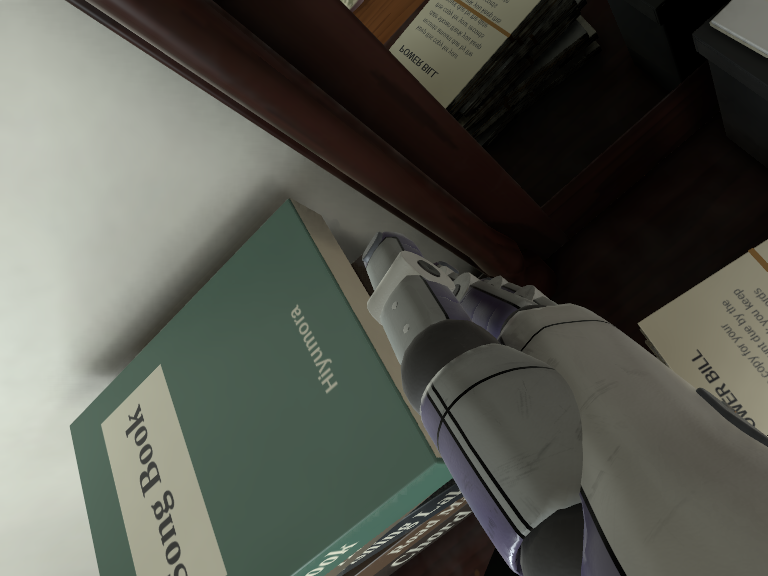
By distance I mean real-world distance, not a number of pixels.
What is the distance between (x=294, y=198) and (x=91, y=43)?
19.2cm

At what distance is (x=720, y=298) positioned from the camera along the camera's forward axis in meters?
0.45

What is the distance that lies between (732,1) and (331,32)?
0.30 meters

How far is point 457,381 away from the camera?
0.11m

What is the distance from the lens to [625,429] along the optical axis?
9.2 centimetres

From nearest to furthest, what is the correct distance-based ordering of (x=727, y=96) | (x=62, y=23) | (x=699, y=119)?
(x=62, y=23) < (x=727, y=96) < (x=699, y=119)

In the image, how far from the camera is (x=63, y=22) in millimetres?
329

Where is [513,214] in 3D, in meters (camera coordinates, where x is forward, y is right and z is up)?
(0.559, 0.117, 0.067)

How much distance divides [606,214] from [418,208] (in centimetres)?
28.0

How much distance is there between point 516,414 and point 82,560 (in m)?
0.88

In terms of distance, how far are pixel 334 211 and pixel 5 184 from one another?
9.64 inches

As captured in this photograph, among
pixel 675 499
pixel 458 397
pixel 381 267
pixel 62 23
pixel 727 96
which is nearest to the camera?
pixel 675 499

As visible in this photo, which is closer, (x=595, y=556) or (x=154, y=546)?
(x=595, y=556)

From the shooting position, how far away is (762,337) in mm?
427

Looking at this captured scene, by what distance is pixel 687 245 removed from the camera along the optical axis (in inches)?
22.84

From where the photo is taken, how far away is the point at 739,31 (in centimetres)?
43.0

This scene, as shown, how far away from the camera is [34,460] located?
598 millimetres

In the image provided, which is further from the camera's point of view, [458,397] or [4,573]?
[4,573]

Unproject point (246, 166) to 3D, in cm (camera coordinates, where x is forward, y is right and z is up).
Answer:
(45.5, -10.1, 9.0)

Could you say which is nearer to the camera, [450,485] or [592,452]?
[592,452]

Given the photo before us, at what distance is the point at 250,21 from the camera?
12.36 inches

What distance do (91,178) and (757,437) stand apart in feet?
1.34

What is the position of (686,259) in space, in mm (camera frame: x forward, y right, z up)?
(577, 283, 27)
